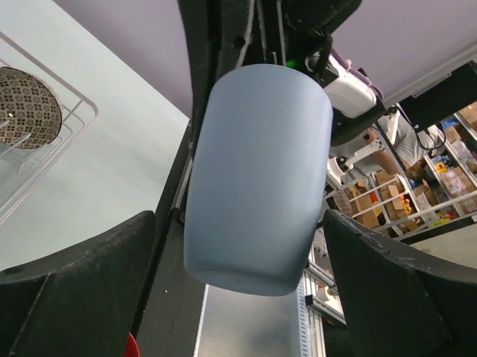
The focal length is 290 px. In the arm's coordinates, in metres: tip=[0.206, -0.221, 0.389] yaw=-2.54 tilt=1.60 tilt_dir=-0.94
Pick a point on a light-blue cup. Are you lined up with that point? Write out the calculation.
Light-blue cup: pixel (258, 174)
Going straight down, the gripper lands at: (237, 215)
Error right in the picture ≈ -0.018 m (as if seen from straight overhead; perspective puts the point's pixel right of the landing spot)
Error up in the picture ≈ -0.003 m
Picture right, in the arm's axes = (cos(yaw), sin(yaw)) = (cos(-2.54), sin(-2.54)) = (-0.824, -0.566)
Picture up, in the arm's axes = (-sin(yaw), cos(yaw)) = (0.566, -0.824)
Move = error right · picture right + error up · picture up = -0.018 · (-0.824, -0.566) + (-0.003) · (0.566, -0.824) = (0.013, 0.013) m
Target = tip + move = (0.206, -0.221) + (0.013, 0.013) = (0.219, -0.208) m
Length of the move = √(0.013² + 0.013²) = 0.018 m
Lined up (within 0.02 m)? 0.018 < 0.02, so yes
